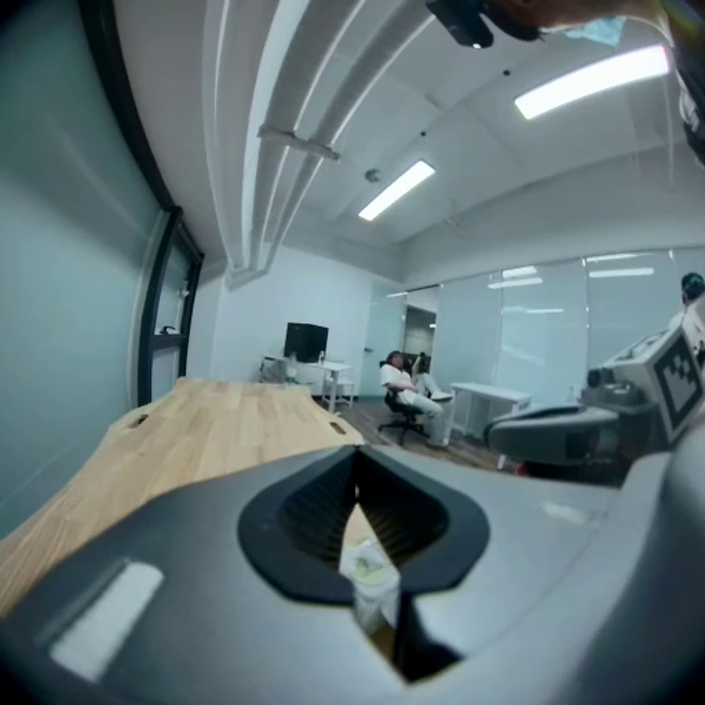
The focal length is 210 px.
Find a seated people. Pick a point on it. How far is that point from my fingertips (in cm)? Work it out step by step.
Where the fingertips would meet: at (365, 437), depth ≈ 11.0 cm
Seated people: at (394, 377), depth ≈ 251.8 cm
Ahead = object depth - fingertip depth = 251.8 - 11.0 = 240.8 cm
Right of the fingertips ≈ 52.2 cm
Down from the fingertips ≈ 39.5 cm
Distance = √(ahead² + right² + down²) = √(240.8² + 52.2² + 39.5²) = 249.5 cm
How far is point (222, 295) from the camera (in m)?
2.011
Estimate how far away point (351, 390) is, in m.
3.521
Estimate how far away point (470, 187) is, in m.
2.383
